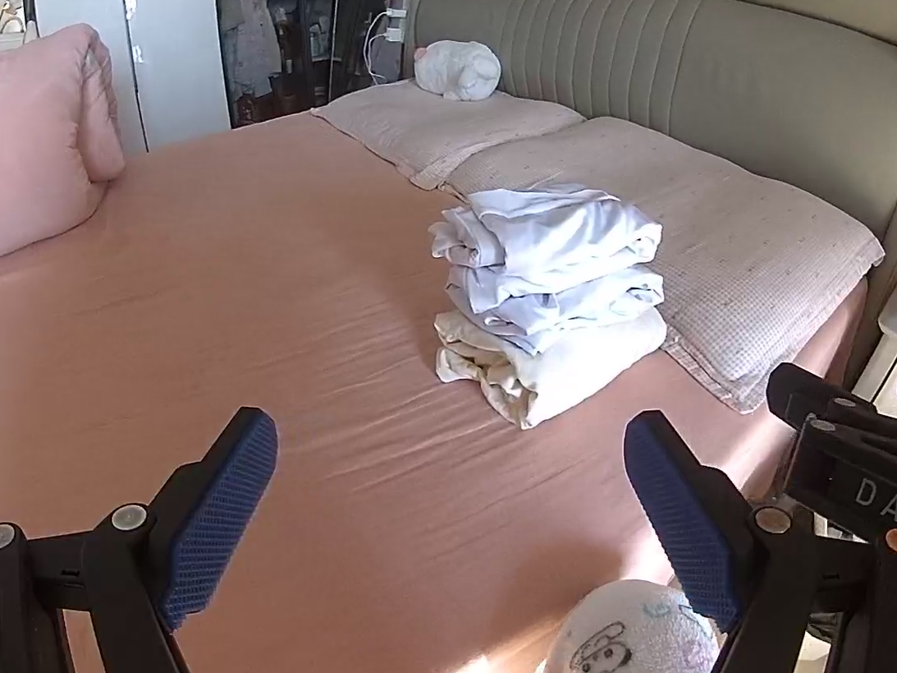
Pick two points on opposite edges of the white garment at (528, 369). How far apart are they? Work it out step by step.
Physical size ≈ 18.7 cm
Edges: (435, 370), (626, 368)
Size in the image = √((626 - 435)² + (370 - 368)²) = 191 px
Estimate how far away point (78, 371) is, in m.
0.500
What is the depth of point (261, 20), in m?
1.921
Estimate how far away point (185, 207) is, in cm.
89.1
